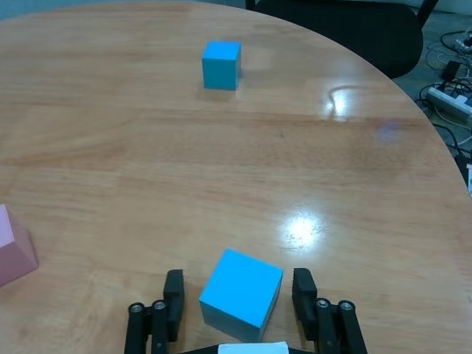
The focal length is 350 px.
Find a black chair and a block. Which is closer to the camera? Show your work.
Black chair: at (353, 17), depth ≈ 106.9 cm
Block: at (240, 293), depth ≈ 14.9 cm
Compare the depths: 14.9 < 106.9
Closer to the camera: block
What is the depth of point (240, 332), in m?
0.155
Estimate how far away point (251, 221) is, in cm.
21.4
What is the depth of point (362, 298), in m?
0.179
